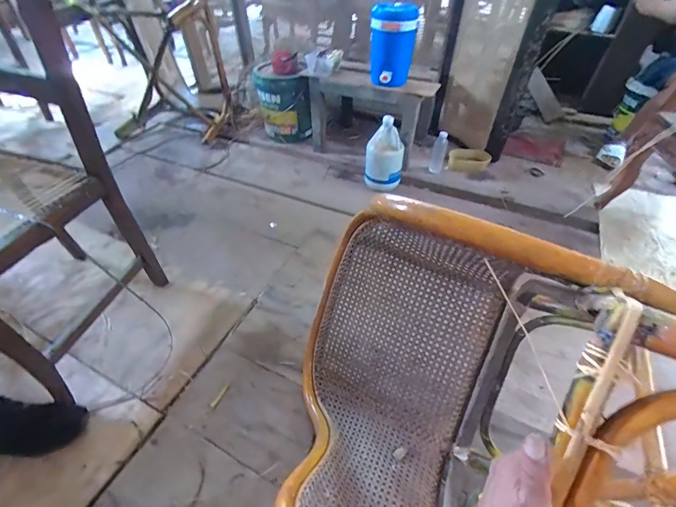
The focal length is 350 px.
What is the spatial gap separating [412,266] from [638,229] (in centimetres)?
112.2

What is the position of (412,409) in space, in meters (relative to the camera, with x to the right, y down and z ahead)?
(0.166, 0.349, 0.778)

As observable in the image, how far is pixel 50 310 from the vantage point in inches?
43.54

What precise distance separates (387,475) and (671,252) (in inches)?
52.00

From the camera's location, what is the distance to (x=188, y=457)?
2.664 ft

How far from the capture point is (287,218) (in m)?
1.469

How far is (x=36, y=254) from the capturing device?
4.152ft

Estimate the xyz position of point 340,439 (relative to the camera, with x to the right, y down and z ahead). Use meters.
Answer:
(0.007, 0.406, 0.757)

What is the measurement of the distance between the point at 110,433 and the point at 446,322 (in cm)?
83.8

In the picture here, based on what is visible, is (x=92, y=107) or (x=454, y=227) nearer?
(x=454, y=227)

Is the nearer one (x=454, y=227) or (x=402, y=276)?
(x=454, y=227)

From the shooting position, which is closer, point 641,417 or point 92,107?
point 641,417

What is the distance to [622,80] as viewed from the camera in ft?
5.962

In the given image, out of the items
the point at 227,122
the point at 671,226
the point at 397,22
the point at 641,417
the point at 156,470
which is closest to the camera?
the point at 641,417

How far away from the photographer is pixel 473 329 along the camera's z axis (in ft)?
2.397

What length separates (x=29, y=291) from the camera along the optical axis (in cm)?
117.0

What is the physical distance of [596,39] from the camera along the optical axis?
193.1 cm

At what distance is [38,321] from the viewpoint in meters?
1.084

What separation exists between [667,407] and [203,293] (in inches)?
43.70

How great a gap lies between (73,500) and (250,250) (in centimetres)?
84.3

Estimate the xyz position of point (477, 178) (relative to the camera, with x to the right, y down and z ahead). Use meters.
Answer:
(0.660, -0.354, 1.645)

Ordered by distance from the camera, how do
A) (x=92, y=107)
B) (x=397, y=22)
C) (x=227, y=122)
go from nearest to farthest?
(x=397, y=22), (x=227, y=122), (x=92, y=107)

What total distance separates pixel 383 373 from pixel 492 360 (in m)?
0.249
